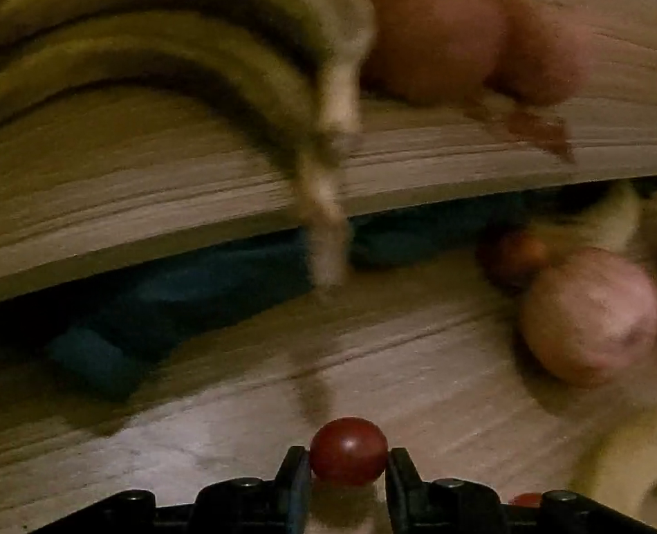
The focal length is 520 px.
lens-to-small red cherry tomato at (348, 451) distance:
144 mm
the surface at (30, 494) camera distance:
147 mm
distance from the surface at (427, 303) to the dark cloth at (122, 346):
136 mm
